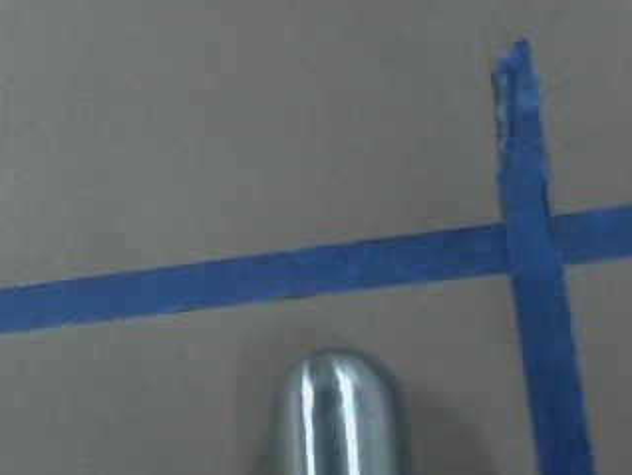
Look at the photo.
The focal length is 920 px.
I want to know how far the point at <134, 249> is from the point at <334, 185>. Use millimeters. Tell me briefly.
Just about 45 millimeters.

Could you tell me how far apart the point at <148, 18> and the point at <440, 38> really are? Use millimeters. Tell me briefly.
Around 65 millimeters, point to point.

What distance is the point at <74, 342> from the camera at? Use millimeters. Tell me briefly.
The depth is 193 millimeters.

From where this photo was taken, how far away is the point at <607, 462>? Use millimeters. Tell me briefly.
It's roughly 166 millimeters from the lens.

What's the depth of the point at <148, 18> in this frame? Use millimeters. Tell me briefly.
Roughly 206 millimeters.

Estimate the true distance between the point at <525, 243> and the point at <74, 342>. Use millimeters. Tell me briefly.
approx 94 millimeters

